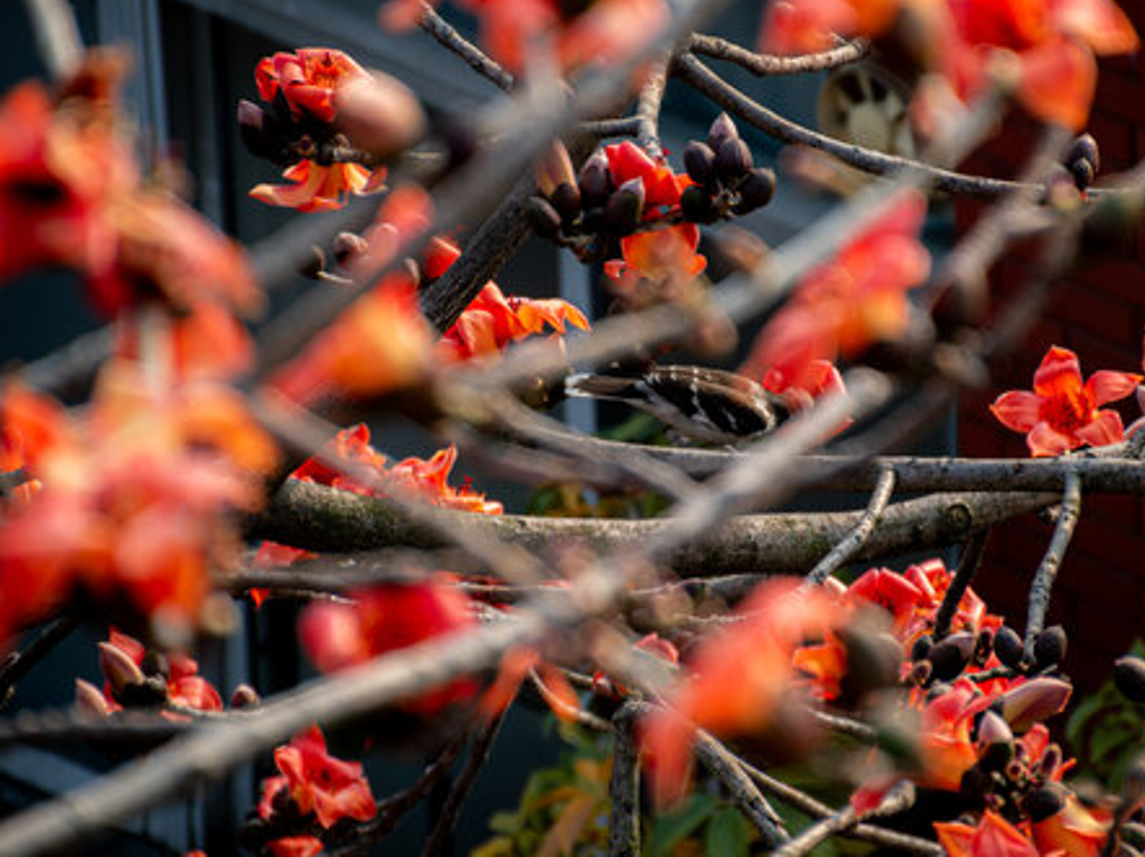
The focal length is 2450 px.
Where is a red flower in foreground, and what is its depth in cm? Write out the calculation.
Position in the image: (739, 679)
Edge pixels: (656, 793), (817, 589)
Apparent size = sqrt((817 - 656)**2 + (793 - 589)**2) = 260 px
Real size ~ 10.5 cm
Distance from the camera = focal length * real size / apparent size = 2450 * 10.5 / 260 = 98.9 cm
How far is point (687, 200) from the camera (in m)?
1.495
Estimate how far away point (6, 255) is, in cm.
92.5
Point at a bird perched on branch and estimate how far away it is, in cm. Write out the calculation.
Position in the image: (692, 402)
Edge pixels: (566, 381), (791, 415)
Apparent size = sqrt((791 - 566)**2 + (415 - 381)**2) = 228 px
Real size ~ 15.4 cm
Distance from the camera = focal length * real size / apparent size = 2450 * 15.4 / 228 = 165.5 cm
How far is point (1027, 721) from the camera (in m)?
1.334
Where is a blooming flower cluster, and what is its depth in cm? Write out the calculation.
Position in the image: (845, 304)
Edge pixels: (768, 389), (923, 205)
Apparent size = sqrt((923 - 768)**2 + (389 - 205)**2) = 241 px
Real size ~ 10.4 cm
Distance from the camera = focal length * real size / apparent size = 2450 * 10.4 / 241 = 105.7 cm
